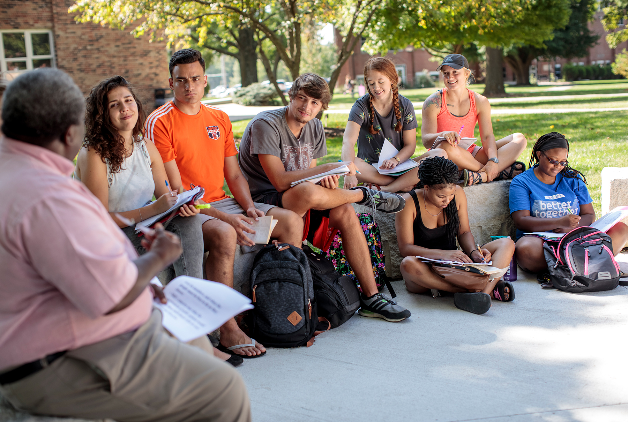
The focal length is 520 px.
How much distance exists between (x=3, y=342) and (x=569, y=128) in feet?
37.7

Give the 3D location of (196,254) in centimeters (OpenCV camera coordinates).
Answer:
(-75, 28, 328)

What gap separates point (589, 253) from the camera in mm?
4109

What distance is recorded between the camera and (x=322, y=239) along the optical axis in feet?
13.8

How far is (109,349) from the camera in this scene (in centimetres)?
164

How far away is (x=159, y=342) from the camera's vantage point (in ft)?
5.74

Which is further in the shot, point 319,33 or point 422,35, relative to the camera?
point 319,33

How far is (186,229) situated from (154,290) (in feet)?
3.96

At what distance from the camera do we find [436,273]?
4.02 metres

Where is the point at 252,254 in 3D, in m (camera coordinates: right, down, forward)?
(-0.45, 0.32, 3.78)

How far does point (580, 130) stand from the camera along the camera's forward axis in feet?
34.5

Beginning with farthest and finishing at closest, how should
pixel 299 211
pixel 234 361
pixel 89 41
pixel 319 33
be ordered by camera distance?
pixel 319 33
pixel 89 41
pixel 299 211
pixel 234 361

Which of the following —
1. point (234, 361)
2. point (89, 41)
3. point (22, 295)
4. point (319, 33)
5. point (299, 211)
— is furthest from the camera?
point (319, 33)

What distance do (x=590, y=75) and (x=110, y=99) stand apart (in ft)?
168

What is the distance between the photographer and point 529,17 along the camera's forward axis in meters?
21.0

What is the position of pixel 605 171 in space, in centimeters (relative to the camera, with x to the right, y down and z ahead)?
(288, -39, 511)

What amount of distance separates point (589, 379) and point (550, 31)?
2395 centimetres

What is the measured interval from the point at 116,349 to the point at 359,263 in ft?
8.06

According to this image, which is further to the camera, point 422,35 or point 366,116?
point 422,35

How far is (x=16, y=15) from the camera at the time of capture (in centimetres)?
1602

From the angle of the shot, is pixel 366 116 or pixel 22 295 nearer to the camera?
pixel 22 295

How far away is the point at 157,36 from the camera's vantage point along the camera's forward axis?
17.6m

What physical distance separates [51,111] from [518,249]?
3950mm
